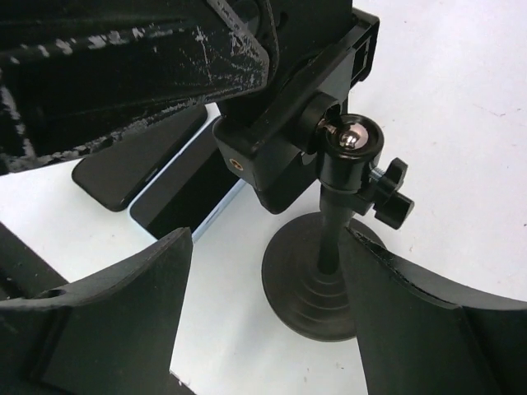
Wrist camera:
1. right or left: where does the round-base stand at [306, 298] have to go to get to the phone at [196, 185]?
left
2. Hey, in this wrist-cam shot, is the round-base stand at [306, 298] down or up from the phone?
down
